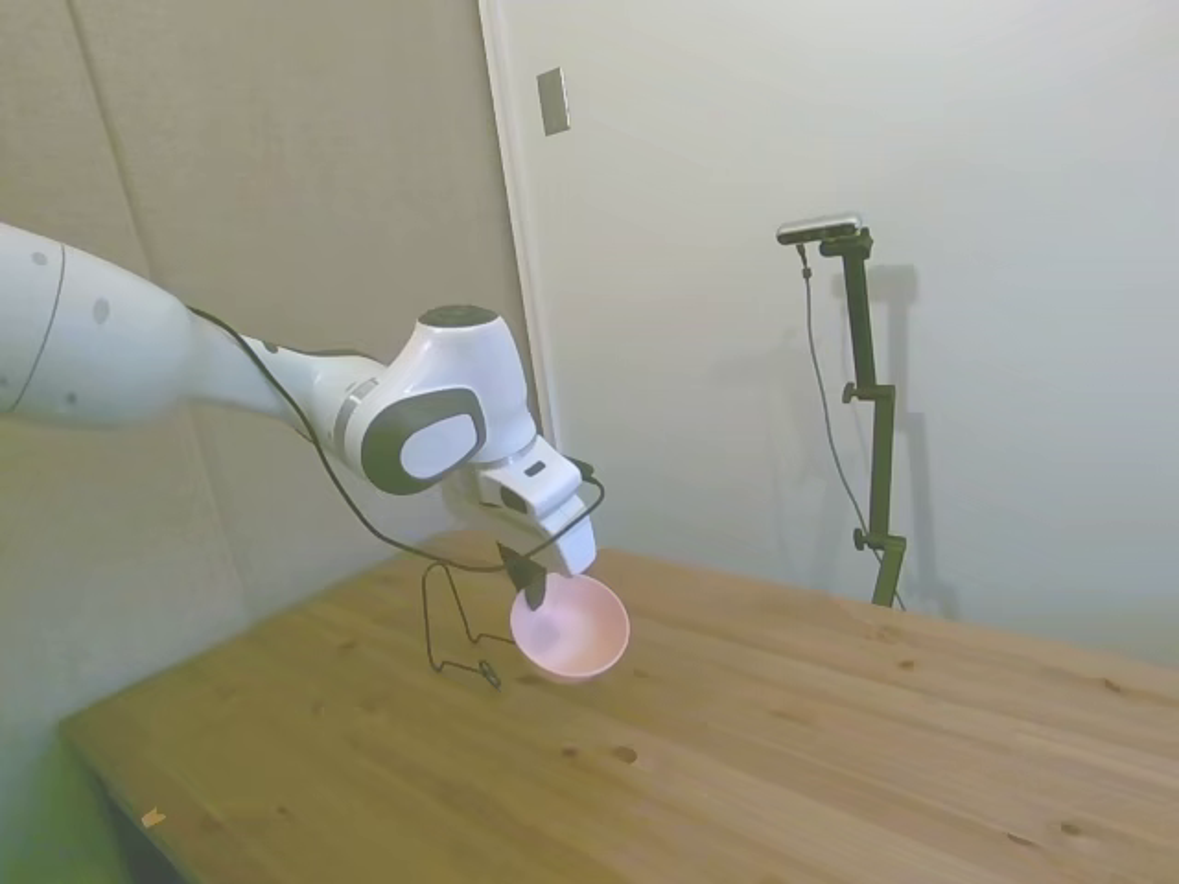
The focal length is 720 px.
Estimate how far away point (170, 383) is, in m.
0.458
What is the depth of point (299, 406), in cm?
63.7
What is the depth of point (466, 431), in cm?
60.6
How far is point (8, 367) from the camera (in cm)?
38.8
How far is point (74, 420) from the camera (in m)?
0.429
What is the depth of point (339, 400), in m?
0.607
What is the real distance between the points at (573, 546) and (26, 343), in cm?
43.2
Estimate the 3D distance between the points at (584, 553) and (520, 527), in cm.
7.1
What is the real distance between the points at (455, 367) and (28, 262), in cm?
28.7
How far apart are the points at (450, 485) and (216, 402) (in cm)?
25.3
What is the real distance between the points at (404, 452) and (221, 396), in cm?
15.5
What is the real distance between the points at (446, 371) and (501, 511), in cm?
18.1
